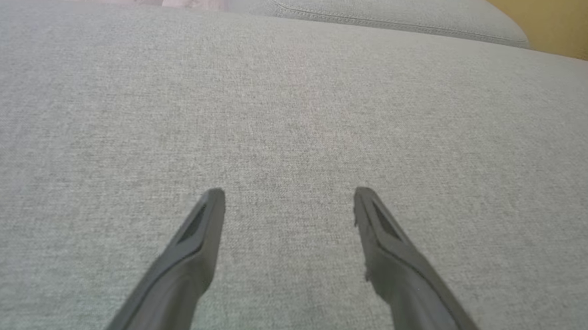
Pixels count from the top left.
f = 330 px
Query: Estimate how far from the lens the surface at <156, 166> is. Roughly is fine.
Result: approx. 15 centimeters
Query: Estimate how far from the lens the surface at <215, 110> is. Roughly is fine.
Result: approx. 19 centimeters
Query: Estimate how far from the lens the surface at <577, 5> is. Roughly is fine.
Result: approx. 59 centimeters
